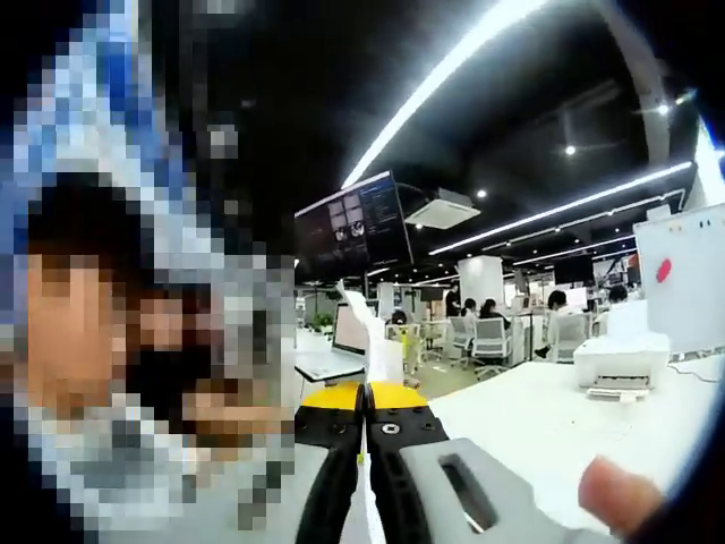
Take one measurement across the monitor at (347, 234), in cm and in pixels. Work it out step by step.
Physical size ≈ 35.1 cm
Opposite edges: (338, 193), (356, 275)
Size in the image = sqrt((356 - 338)^2 + (275 - 193)^2) = 84 px
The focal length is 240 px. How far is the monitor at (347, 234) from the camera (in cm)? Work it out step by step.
Depth = focal length * physical size / size in the image = 240 * 35.1 / 84 = 100.3 cm
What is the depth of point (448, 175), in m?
2.959
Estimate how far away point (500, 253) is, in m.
5.465
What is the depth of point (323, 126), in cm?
206.6
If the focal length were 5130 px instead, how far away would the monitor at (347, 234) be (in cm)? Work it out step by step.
Depth = focal length * physical size / size in the image = 5130 * 35.1 / 84 = 2143.6 cm
